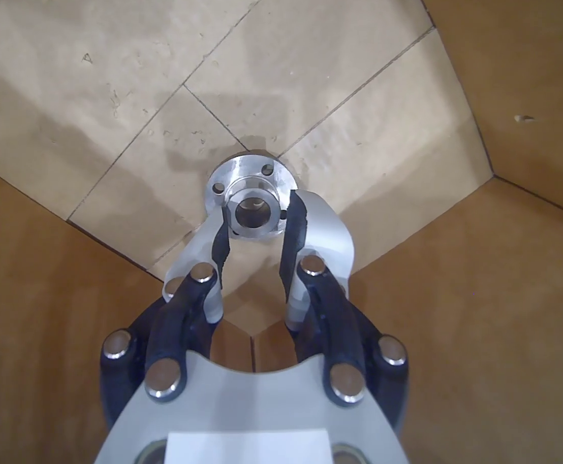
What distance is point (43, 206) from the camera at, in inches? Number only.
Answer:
5.0
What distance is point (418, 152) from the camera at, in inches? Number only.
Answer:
5.8
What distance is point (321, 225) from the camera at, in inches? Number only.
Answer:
4.1
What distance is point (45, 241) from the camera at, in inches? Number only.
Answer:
4.6
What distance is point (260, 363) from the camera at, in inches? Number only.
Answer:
7.9
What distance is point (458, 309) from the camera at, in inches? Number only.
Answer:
5.4
